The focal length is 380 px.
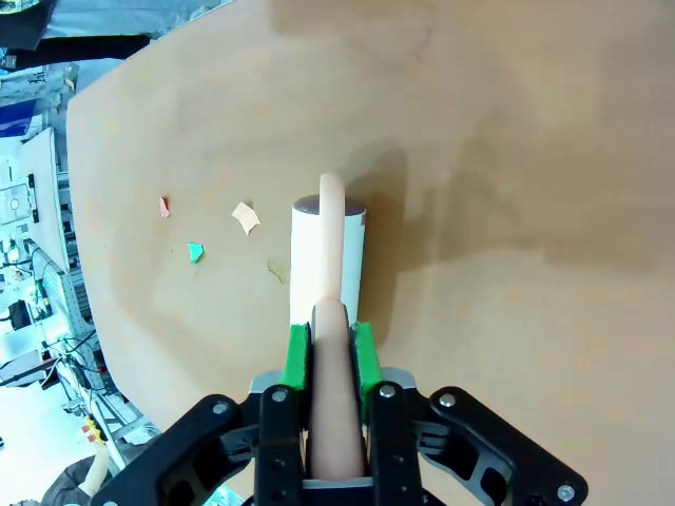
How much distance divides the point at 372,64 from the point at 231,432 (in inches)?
8.09

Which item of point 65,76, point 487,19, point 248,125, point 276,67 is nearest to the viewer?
point 487,19

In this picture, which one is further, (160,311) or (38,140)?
(38,140)

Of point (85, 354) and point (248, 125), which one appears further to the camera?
point (85, 354)

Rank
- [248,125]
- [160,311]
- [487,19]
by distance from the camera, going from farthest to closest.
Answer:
[160,311], [248,125], [487,19]

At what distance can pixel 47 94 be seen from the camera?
276.6 centimetres

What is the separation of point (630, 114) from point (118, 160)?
0.52 metres

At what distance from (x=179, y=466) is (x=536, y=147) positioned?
0.20m

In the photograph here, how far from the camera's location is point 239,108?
27.9cm

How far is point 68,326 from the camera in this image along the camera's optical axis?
1.36 metres

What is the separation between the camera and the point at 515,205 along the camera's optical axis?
18.3 cm

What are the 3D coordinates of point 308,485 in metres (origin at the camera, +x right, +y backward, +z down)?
(-0.008, -0.087, 0.058)

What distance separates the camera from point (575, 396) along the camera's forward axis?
183mm

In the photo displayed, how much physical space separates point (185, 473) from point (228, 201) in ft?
0.82

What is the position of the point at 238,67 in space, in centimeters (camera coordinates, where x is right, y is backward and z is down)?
(-7.9, -27.0, -15.2)

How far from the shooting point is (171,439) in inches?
3.88

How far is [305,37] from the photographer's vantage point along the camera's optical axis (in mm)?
229

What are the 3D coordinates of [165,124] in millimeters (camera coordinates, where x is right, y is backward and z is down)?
(-177, -347, -138)

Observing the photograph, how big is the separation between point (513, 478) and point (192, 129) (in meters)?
0.35

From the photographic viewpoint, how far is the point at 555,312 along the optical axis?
18.2cm

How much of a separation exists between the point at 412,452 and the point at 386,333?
0.521 ft

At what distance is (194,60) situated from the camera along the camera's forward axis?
0.982 ft

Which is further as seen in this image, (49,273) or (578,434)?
(49,273)
